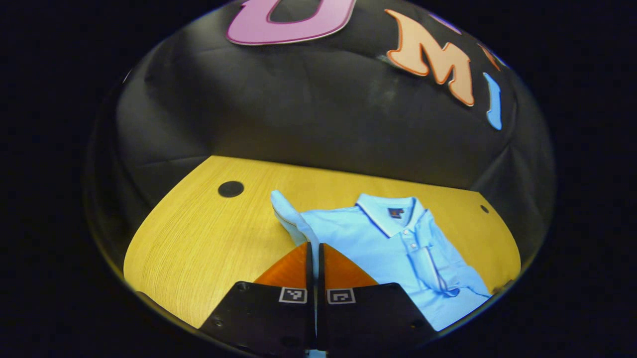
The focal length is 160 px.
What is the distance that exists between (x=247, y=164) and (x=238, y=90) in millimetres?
198

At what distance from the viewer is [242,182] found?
292mm

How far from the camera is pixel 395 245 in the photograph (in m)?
0.213

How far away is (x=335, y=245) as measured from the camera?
0.678ft

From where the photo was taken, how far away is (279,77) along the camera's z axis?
0.778ft

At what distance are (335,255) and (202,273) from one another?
6.53 inches

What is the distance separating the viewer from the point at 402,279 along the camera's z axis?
0.159 meters

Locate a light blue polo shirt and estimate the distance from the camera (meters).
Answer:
(358, 233), 0.227 meters

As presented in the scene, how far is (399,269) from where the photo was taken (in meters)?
0.174

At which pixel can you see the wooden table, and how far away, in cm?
(209,233), 17.8 cm

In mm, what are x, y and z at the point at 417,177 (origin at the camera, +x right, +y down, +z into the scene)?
(278, -18, 387)

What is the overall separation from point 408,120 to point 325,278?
1.203 feet

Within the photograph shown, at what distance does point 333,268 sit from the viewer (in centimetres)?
9.6

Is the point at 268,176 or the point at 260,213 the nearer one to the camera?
the point at 260,213

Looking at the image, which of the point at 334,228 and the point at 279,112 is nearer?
the point at 334,228

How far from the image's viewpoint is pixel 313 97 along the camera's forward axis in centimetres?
26.7

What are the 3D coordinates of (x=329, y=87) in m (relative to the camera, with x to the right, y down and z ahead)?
(0.021, -0.208, 0.255)

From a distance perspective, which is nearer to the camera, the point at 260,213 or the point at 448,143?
the point at 260,213

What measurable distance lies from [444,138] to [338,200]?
0.346 meters
